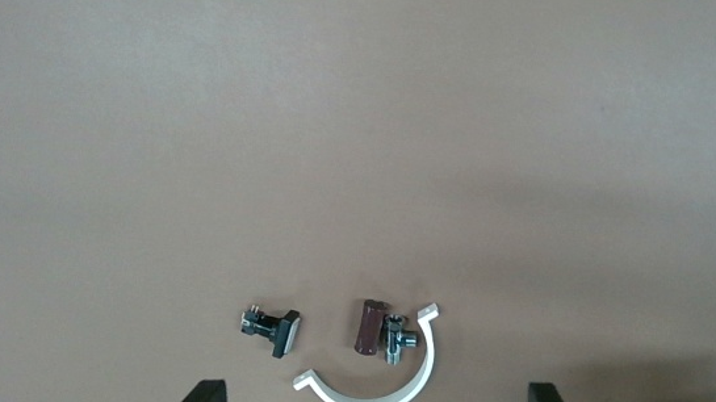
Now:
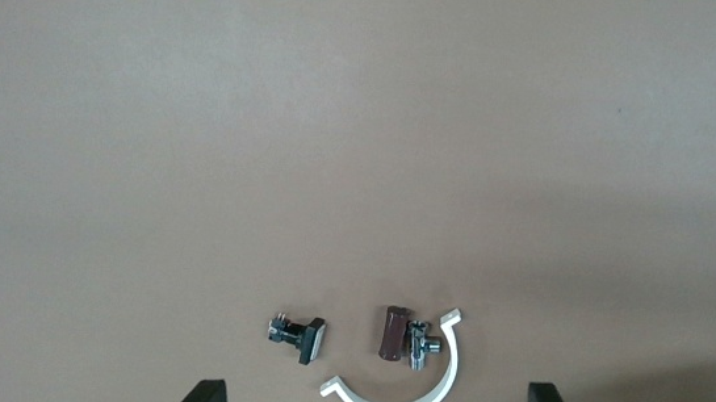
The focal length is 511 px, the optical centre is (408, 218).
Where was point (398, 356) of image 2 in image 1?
[374, 350]
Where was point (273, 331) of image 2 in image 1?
[246, 324]
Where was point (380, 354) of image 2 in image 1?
[355, 347]
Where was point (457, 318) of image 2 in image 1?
[435, 313]
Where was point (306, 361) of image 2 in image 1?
[280, 355]
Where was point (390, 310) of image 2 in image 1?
[367, 304]
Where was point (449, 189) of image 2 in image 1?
[430, 183]
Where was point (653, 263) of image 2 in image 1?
[629, 261]
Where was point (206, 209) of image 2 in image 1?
[178, 196]
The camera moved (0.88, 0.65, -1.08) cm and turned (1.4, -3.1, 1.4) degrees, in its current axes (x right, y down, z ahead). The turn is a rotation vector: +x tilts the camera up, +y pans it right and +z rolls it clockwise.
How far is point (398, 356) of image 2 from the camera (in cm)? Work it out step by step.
In image 1: (374, 350)
Lens distortion: small
With the camera's turn undone = (374, 350) rotated by (-1.4, 3.1, -1.4) degrees = (405, 364)
Disparity in y = 364 - 356 = 8 px, too small to triangulate
Estimated depth ~ 61.7 cm
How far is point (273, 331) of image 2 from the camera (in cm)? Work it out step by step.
In image 1: (246, 324)
Lens distortion: small
With the camera's turn undone = (246, 324) rotated by (-1.4, 3.1, -1.4) degrees = (278, 339)
Disparity in y = 339 - 331 = 8 px, too small to triangulate
Estimated depth ~ 61.6 cm
